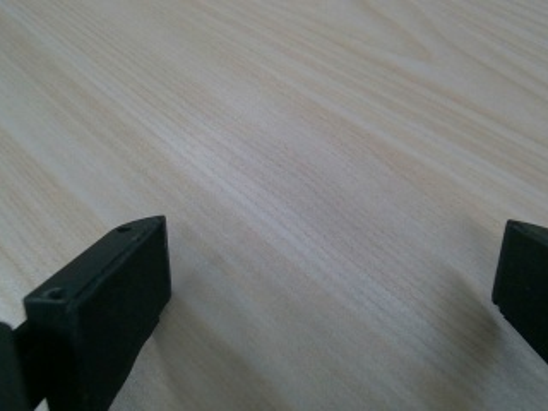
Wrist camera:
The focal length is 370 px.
**Question:** How far away does pixel 346,220 sit from the point where this was shot in cm?
**Answer:** 11.5 centimetres

**Question:** is pixel 290,96 closer than 7 centimetres to the camera
(Y/N)
**Answer:** N

**Question:** Figure out whether pixel 233,166 or pixel 303,353 is nearer the camera.
**Answer:** Pixel 303,353

**Question:** Check if pixel 375,160 is closer to camera than pixel 160,309. (Y/N)
**Answer:** N

